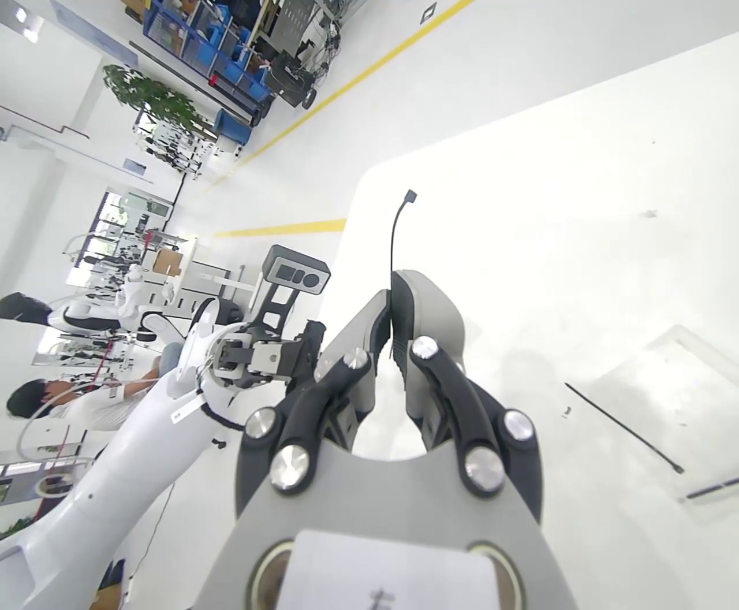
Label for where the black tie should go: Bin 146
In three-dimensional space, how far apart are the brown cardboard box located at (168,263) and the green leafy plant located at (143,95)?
roughly 3.58 m

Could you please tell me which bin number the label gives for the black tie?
The label says the black tie should go in bin 146.

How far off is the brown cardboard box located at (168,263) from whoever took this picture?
roughly 2.41 m

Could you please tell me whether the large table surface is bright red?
No, it is white.

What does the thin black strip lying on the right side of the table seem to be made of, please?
It seems to be made of plastic.

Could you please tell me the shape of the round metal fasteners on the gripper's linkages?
Circular, like discs.

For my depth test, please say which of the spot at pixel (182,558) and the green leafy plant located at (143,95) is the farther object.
the green leafy plant located at (143,95)

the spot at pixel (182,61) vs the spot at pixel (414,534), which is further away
the spot at pixel (182,61)

